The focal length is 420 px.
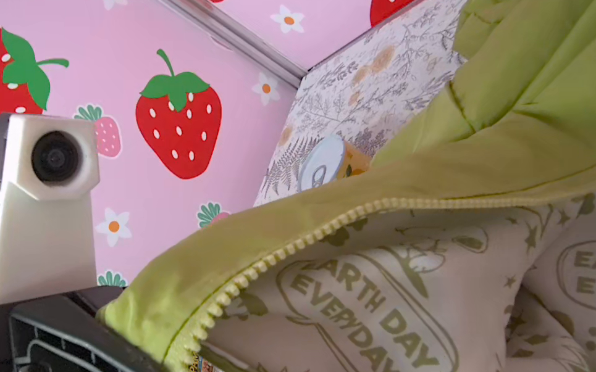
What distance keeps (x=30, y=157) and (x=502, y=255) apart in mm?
197

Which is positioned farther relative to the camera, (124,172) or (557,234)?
(124,172)

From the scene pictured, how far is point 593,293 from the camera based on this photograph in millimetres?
229

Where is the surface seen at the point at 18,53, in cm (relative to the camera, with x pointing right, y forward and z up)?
(-46.1, 61.7, 20.9)

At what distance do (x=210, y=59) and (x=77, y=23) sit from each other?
0.820 ft

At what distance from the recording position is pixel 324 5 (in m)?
0.72

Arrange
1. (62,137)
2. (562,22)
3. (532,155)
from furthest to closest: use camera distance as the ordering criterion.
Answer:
(562,22) → (532,155) → (62,137)

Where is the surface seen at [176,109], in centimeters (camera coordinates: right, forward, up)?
(-23.0, 75.9, 13.4)

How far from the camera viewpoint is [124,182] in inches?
27.17

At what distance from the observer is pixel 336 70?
0.72 metres

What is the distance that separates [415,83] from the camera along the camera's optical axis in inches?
20.91

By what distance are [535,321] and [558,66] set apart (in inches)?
5.03

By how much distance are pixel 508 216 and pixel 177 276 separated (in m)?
0.15

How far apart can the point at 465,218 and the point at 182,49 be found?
699 mm

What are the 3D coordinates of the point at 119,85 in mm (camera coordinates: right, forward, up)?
(-320, 703, 170)

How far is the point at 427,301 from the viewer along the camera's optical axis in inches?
6.42

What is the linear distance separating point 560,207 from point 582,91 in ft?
0.18

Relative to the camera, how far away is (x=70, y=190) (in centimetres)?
16.1

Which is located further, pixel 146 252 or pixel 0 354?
pixel 146 252

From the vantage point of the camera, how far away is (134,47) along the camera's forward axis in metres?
0.73

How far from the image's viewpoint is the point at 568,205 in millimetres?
242

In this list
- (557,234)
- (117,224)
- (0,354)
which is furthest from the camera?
(117,224)

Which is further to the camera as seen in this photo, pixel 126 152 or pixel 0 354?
pixel 126 152
